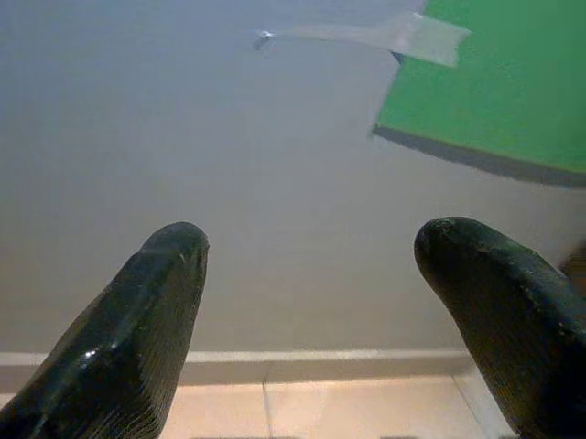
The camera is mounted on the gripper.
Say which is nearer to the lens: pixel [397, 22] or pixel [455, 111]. pixel [397, 22]
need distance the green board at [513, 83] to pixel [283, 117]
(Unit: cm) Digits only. 30.6
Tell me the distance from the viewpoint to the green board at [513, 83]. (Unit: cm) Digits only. 48.5
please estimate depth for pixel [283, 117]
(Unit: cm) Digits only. 46.0
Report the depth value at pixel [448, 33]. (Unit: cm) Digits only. 43.4
